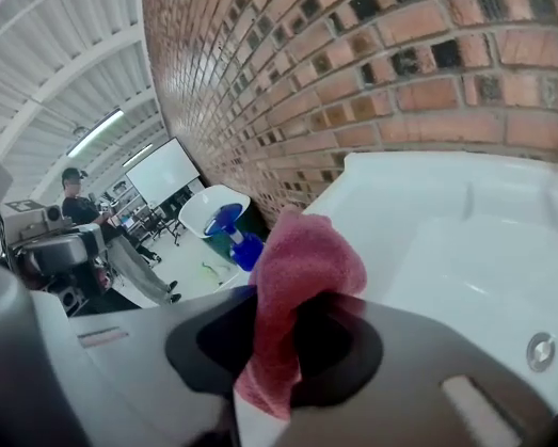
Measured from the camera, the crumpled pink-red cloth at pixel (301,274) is 8 cm away.
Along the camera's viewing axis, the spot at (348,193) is 34 cm out.
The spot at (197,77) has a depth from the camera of 63 cm.
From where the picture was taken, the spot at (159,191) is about 287 cm away.
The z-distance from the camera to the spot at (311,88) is 31 cm.
